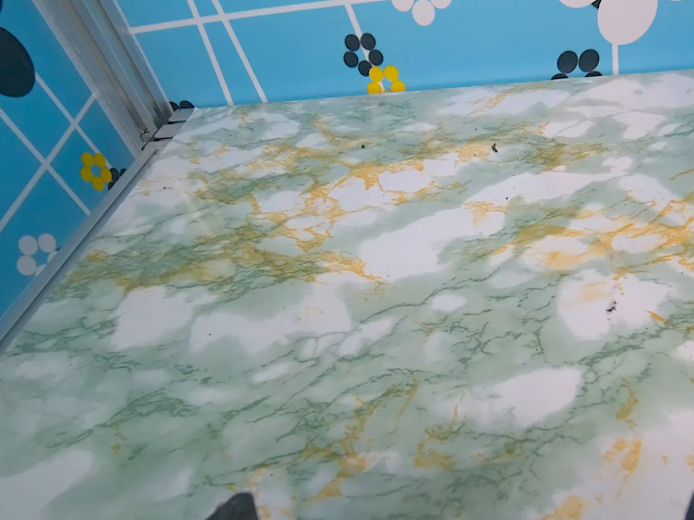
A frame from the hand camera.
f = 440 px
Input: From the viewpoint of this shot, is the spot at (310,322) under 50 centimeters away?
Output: yes
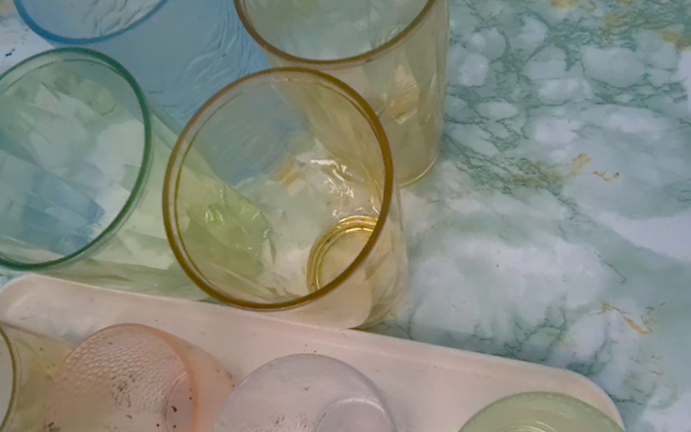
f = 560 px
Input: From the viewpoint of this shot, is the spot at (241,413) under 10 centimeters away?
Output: no
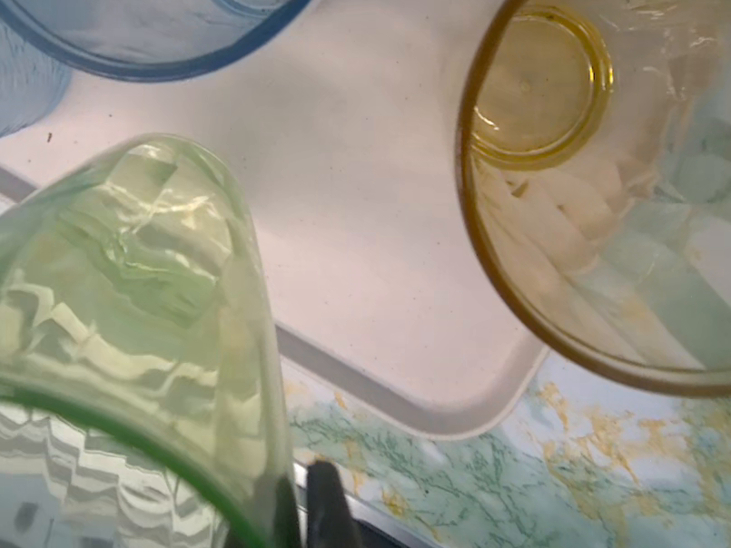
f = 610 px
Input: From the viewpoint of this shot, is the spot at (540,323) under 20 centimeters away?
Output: yes
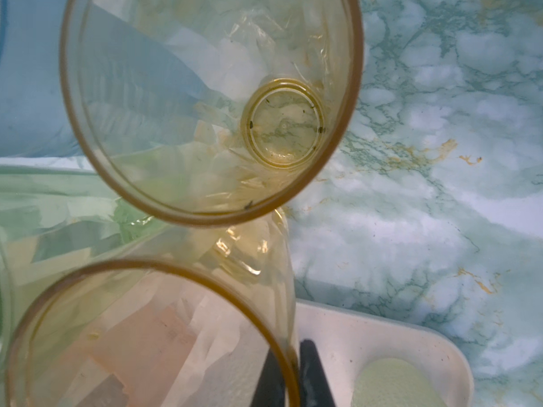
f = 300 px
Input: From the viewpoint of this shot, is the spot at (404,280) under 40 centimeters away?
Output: yes
